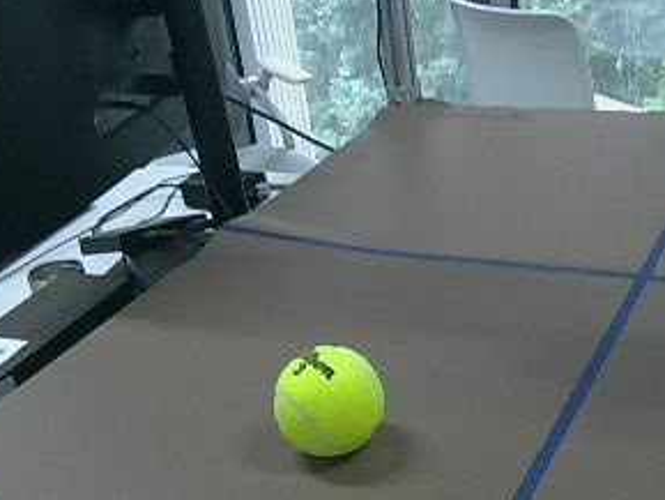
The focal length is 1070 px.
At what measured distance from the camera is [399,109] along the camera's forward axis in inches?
51.09

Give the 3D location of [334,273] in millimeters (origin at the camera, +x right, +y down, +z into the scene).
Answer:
(2, 20, 908)

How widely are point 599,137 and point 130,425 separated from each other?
626 millimetres

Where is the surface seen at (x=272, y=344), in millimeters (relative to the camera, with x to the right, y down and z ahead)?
(-45, 72, 810)

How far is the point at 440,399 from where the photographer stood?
708 millimetres

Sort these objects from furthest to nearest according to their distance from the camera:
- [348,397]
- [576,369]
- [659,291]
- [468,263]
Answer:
[468,263] → [659,291] → [576,369] → [348,397]

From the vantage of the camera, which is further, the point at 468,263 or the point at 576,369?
the point at 468,263

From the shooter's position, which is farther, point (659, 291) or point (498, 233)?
point (498, 233)

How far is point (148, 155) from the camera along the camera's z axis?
3.789 ft

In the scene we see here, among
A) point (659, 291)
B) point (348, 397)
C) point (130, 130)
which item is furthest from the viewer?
point (130, 130)

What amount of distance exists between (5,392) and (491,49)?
4.513 feet

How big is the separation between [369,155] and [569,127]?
0.723 ft

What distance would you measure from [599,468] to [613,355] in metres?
0.132

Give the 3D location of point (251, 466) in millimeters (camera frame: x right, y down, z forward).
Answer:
(-51, 136, 669)

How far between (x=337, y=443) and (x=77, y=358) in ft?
0.900

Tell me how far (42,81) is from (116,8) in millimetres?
148

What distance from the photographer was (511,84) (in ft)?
6.726

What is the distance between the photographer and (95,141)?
1060mm

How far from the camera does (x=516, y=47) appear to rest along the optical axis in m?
2.008

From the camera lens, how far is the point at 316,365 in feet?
2.114

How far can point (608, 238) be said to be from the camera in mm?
898

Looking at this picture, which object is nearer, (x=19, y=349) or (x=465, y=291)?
(x=465, y=291)

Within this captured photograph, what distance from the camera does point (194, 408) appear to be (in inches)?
29.08
